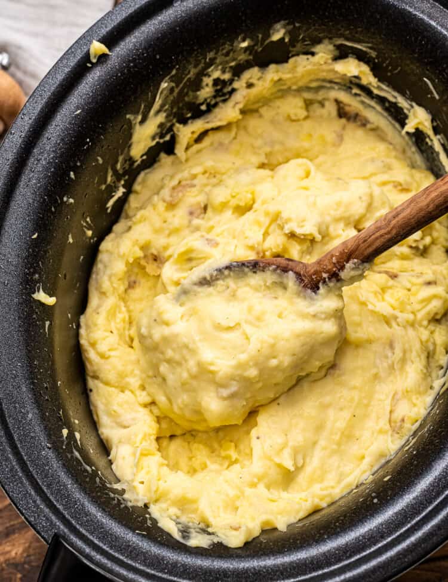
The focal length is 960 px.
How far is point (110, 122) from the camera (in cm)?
47.0
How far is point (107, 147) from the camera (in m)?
0.478
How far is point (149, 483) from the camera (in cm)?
45.3
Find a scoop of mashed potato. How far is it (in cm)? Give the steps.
Pixel: (235, 344)
Edges: (146, 375), (343, 307)
Span in pixels = √((343 − 146)² + (375 − 307)²) = 208 px
Actual span ≈ 10.0 cm
Distance from the camera = focal length × actual span ÷ span in pixels = 960 × 10.0 ÷ 208 = 46.2 cm
